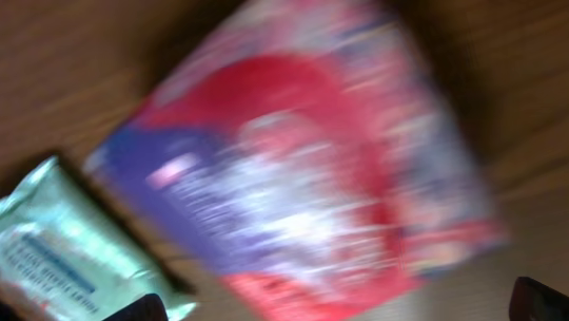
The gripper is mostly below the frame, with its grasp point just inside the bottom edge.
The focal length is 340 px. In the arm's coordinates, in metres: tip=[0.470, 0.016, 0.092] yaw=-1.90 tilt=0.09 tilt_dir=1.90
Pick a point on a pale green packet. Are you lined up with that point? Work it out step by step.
Pale green packet: at (70, 260)
Going straight down, the gripper lands at: (334, 235)
Error right in the image ≈ -0.161 m
Error up in the image ≈ -0.058 m
Image right, in the arm's axes = (cos(yaw), sin(yaw)) = (cos(-1.90), sin(-1.90)) = (-0.323, -0.946)
Image up, in the arm's axes = (-sin(yaw), cos(yaw)) = (0.946, -0.323)
Move = error right × image right + error up × image up = -0.161 × (-0.323, -0.946) + (-0.058) × (0.946, -0.323) = (-0.003, 0.171) m
Goal = tip + move = (0.470, 0.016) + (-0.003, 0.171) = (0.467, 0.187) m
Length of the move = √((-0.003)² + 0.171²) = 0.171 m
Lined up (within 0.02 m)? 0.171 ≥ 0.02, so no
